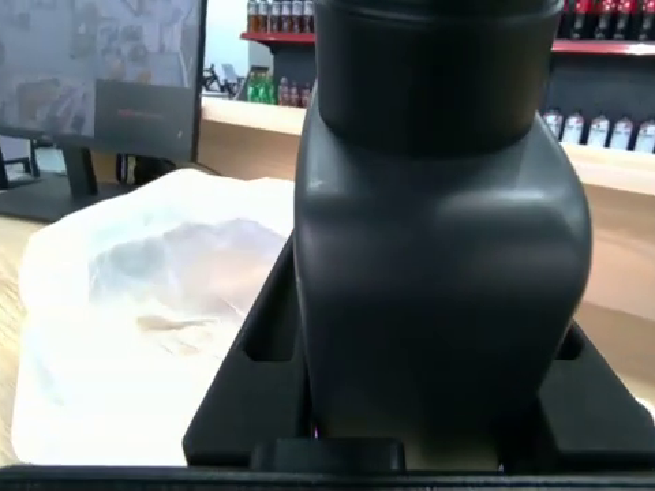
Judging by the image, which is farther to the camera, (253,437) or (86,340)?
(86,340)

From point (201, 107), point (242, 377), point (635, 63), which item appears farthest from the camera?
point (635, 63)

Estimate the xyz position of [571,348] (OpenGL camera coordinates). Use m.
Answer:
(0.048, -0.021, -0.085)

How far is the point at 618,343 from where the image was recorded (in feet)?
1.39

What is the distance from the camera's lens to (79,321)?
32.3cm

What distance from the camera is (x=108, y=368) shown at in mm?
304

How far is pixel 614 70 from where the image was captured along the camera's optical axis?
1623 mm

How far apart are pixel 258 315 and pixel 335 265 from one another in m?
0.04

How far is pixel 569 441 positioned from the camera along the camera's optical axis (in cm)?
6.5

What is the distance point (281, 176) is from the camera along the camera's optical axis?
0.70m

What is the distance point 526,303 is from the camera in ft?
0.18

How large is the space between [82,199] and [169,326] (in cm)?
43.5

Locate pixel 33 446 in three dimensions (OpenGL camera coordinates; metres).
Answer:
(-0.173, -0.119, -0.280)

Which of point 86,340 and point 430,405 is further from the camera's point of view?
point 86,340

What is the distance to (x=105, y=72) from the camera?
0.68 m

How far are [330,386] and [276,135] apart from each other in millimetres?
639

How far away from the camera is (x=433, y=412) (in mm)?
71

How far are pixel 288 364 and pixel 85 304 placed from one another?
1.009 feet

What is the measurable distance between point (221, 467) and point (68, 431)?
0.27 m

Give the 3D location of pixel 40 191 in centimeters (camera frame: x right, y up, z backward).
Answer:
(-47.8, 9.0, -79.3)

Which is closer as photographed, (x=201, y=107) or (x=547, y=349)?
(x=547, y=349)

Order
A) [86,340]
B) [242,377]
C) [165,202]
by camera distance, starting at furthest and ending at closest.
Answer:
[165,202], [86,340], [242,377]

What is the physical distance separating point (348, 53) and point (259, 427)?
5.5cm
